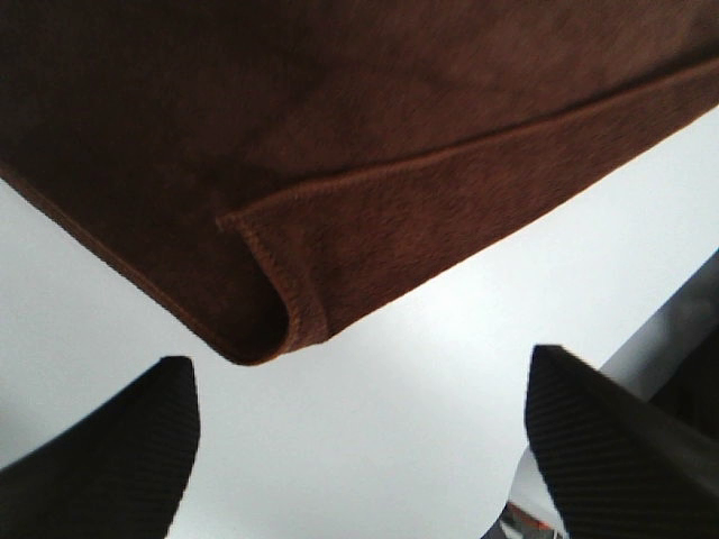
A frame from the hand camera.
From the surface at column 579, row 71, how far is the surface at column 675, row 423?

It comes to 16.2cm.

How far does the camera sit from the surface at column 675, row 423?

8.6cm from the camera.

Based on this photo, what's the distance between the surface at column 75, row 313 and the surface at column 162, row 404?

Around 13.4cm.

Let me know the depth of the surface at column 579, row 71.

That's 21.4cm.

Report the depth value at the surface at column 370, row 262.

That's 22.2cm.

